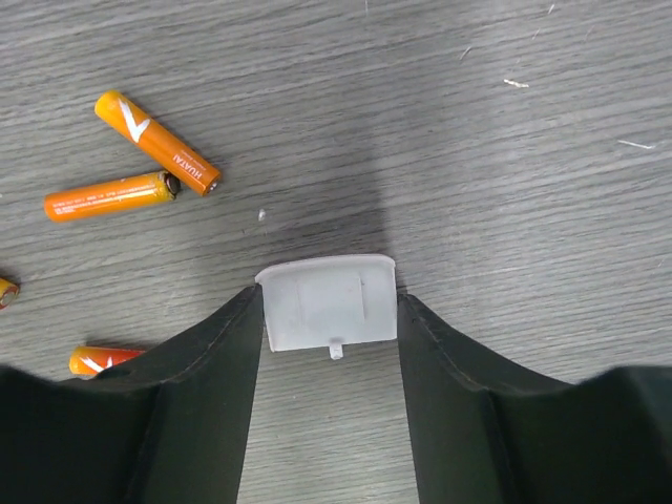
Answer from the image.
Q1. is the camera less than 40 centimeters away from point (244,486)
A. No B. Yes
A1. B.

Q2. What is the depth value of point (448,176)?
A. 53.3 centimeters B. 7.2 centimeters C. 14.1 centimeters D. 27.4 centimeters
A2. C.

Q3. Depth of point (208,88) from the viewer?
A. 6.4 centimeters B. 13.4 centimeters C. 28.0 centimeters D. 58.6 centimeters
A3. B.

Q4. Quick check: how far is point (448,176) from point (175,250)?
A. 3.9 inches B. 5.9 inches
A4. A.

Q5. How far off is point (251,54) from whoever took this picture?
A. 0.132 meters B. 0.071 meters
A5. A.

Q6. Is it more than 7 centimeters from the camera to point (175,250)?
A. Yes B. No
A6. A.

